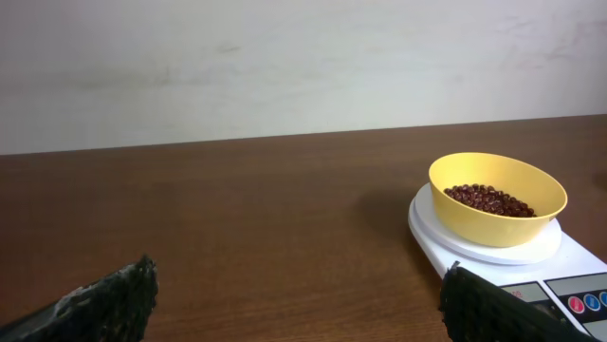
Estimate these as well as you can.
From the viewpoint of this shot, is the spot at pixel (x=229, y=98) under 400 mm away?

No

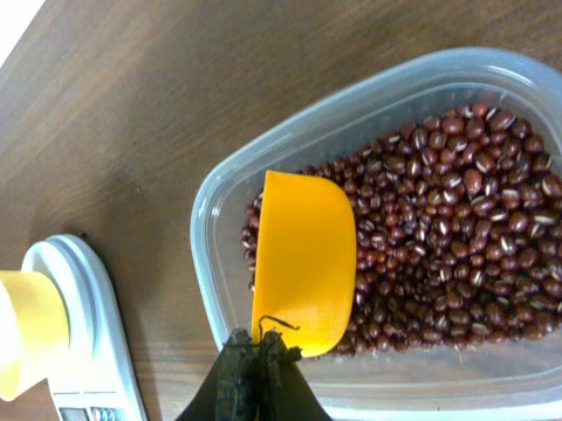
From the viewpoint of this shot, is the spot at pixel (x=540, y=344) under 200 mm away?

Yes

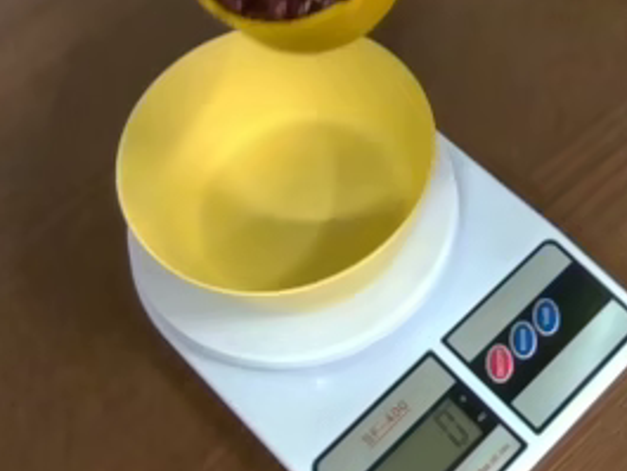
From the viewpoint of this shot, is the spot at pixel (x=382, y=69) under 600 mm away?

Yes

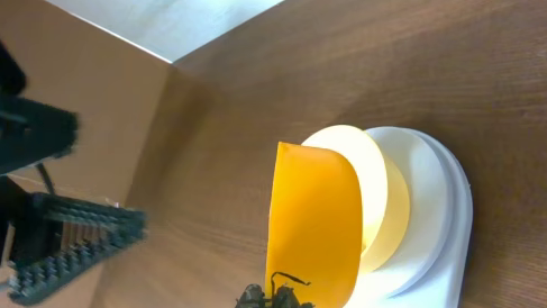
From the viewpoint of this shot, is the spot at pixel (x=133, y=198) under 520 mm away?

No

